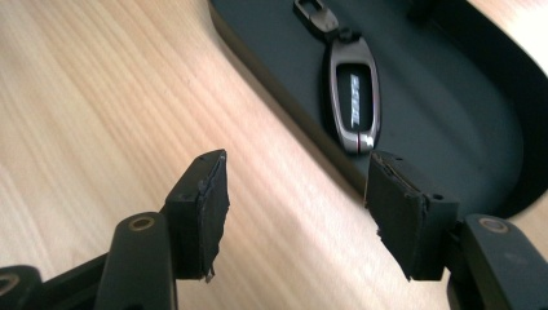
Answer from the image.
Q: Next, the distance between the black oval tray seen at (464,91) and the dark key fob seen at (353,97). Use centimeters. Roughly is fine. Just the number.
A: 10
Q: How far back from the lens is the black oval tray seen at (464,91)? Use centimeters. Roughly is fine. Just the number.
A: 22
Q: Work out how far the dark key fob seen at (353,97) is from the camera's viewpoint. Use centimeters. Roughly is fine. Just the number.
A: 20
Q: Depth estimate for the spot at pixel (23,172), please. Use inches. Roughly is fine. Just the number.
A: 7
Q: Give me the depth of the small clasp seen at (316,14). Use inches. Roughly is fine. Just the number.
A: 9
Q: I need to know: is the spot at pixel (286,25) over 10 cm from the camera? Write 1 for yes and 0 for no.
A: 1
